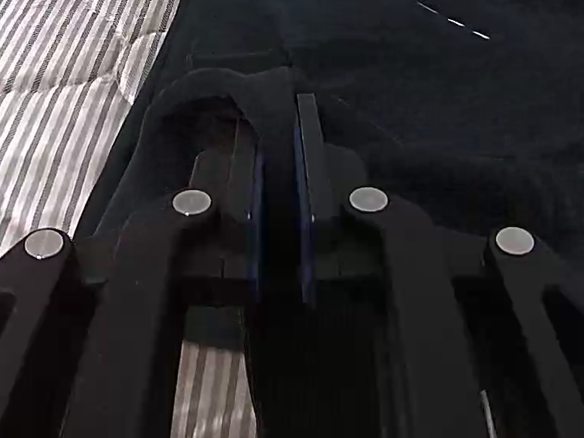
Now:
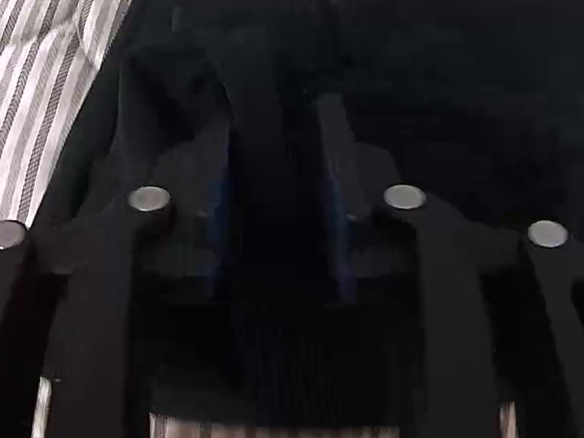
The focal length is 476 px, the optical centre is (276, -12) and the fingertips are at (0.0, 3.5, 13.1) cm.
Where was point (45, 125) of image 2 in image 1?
[93, 140]
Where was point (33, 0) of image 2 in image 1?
[84, 56]
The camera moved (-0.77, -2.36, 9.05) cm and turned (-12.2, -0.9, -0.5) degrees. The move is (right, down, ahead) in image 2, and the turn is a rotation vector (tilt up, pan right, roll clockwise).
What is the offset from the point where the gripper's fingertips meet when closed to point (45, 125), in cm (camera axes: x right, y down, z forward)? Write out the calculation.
Match in image 1: (93, 140)
Lens distortion: significant, but it mostly cancels in the depth
Corrected for the turn = (93, 140) rotated by (12.2, 0.9, 0.5) degrees = (108, 32)
Parallax in y = 32 - 125 = -93 px
Pixels from centre = 32 - (-12) = 44 px
Depth = (focal length * move down - pixels from centre * move ahead) / parallax = (476 * (-2.36) - 44 * 9.05) / (-93) = (-1123.36 - 398.2) / (-93) = -1521.56 / (-93) = 16.4 cm
Right of the camera ≈ -9.0 cm
Down from the camera ≈ 5.3 cm
Offset = (right, down, depth) - fingertips = (-9.0, 5.3, 16.4) - (0.0, 3.5, 13.1) = (-9.0, 1.8, 3.3) cm
Is that point where the fingertips would close? no
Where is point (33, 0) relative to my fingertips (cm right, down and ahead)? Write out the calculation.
Match in image 1: (84, 56)
Lens distortion: too large to triangulate
Depth ≈ 19.2 cm
Right of the camera ≈ -10.8 cm
Down from the camera ≈ 0.5 cm
Offset = (right, down, depth) - fingertips = (-10.8, 0.5, 19.2) - (0.0, 3.5, 13.1) = (-10.8, -3.0, 6.1) cm
Is that point where the fingertips would close? no
